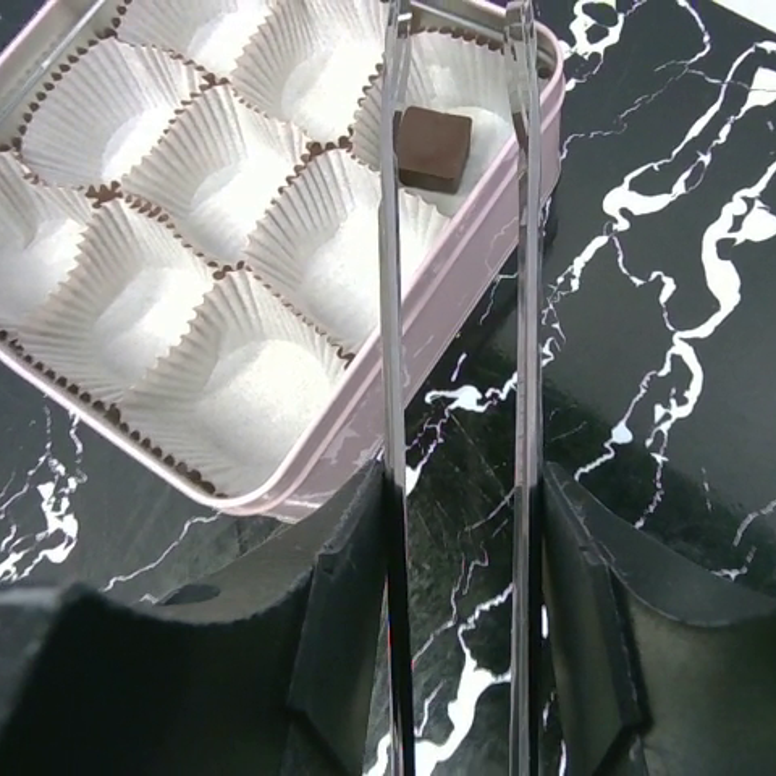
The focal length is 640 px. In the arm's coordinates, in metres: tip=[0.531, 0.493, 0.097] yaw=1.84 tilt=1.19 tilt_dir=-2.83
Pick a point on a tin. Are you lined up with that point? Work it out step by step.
Tin: at (325, 461)
Going straight down, the gripper lands at: (486, 518)
Error right in the image ≈ -0.045 m
Error up in the image ≈ 0.013 m
Image right, in the arm's axes = (cos(yaw), sin(yaw)) = (cos(1.84), sin(1.84)) = (-0.266, 0.964)
Image up, in the arm's axes = (-sin(yaw), cos(yaw)) = (-0.964, -0.266)
Move = error right × image right + error up × image up = -0.045 × (-0.266, 0.964) + 0.013 × (-0.964, -0.266) = (-0.001, -0.047) m
New position = tip + move = (0.531, 0.493) + (-0.001, -0.047) = (0.530, 0.446) m
Length of the move = √((-0.001)² + (-0.047)²) = 0.047 m
Lined up (within 0.02 m)? 0.047 ≥ 0.02, so no
